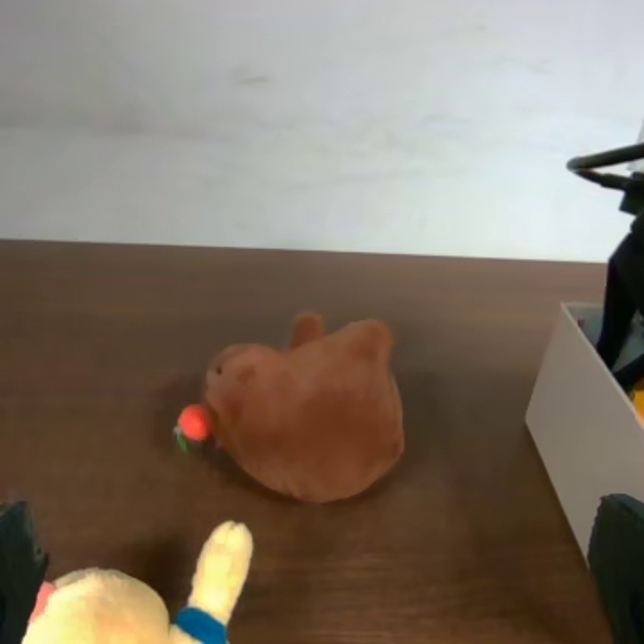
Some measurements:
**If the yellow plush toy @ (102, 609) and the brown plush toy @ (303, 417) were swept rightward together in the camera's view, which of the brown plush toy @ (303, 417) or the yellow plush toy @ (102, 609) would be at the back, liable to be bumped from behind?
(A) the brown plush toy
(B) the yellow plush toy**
(B) the yellow plush toy

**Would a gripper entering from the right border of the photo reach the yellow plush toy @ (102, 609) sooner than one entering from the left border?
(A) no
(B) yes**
(A) no

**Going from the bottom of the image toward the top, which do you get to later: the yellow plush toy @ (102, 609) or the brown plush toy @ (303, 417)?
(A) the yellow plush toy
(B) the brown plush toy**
(B) the brown plush toy

